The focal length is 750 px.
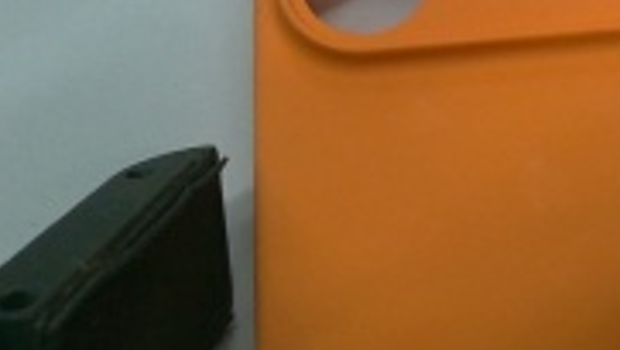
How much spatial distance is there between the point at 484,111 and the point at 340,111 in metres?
0.02

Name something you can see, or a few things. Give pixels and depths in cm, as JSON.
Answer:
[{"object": "case", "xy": [546, 293], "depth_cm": 8.0}]

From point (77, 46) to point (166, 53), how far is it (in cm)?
1.4

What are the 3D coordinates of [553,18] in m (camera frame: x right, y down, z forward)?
(0.032, -0.020, 0.093)

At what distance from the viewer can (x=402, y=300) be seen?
84mm

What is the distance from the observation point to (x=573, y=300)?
79 millimetres

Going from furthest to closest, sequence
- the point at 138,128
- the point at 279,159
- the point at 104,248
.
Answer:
the point at 138,128, the point at 279,159, the point at 104,248

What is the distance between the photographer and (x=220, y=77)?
0.12 m

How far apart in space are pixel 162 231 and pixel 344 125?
0.03 metres

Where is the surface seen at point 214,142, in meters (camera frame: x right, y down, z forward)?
(-0.013, -0.005, 0.114)

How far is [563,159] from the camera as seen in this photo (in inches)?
3.24

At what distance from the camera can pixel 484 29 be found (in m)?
0.09

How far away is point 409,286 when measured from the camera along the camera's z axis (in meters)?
0.08

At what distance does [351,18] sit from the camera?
0.11 m

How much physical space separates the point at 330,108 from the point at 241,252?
2.3cm

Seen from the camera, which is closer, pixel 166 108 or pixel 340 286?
pixel 340 286

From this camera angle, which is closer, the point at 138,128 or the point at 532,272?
the point at 532,272

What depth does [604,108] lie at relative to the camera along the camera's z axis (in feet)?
0.29
